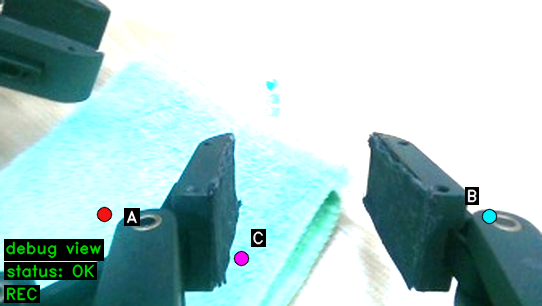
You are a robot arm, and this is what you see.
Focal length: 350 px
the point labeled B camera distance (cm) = 6.5
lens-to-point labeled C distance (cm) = 11.2
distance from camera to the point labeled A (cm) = 13.8
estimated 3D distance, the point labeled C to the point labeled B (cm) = 7.1
